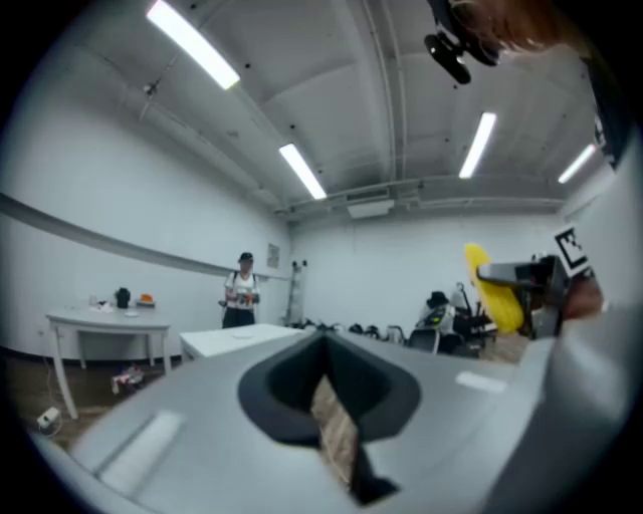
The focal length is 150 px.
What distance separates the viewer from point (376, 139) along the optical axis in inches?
81.50

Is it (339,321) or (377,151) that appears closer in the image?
(377,151)

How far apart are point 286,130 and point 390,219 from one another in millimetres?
2882

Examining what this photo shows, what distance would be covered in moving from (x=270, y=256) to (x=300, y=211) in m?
1.298

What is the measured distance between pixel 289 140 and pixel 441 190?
3.610 meters

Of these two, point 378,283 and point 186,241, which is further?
point 378,283

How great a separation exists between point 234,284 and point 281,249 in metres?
2.223

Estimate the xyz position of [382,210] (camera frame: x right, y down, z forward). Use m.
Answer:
(1.337, -1.037, 3.208)

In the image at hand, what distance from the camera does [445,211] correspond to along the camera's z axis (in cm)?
298.2

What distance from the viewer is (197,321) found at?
1.804m

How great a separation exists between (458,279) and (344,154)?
11.469 ft

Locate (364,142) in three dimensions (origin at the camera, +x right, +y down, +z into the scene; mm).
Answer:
(695, -1928, 2152)

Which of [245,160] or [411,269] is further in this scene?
[411,269]

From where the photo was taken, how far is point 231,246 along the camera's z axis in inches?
97.24

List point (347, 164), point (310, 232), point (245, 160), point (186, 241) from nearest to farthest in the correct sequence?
point (186, 241) → point (245, 160) → point (347, 164) → point (310, 232)

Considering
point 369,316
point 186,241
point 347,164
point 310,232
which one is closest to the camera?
point 186,241

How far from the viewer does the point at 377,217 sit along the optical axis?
3.576 meters

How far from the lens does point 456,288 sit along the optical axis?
102.85 inches

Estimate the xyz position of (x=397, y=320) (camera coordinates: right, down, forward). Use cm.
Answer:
(161.5, 140.4, 295.2)

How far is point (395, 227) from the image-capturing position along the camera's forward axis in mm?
3368

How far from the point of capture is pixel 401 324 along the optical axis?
9.522 feet

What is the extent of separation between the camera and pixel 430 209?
123.08 inches

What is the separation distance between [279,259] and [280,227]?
0.859 meters
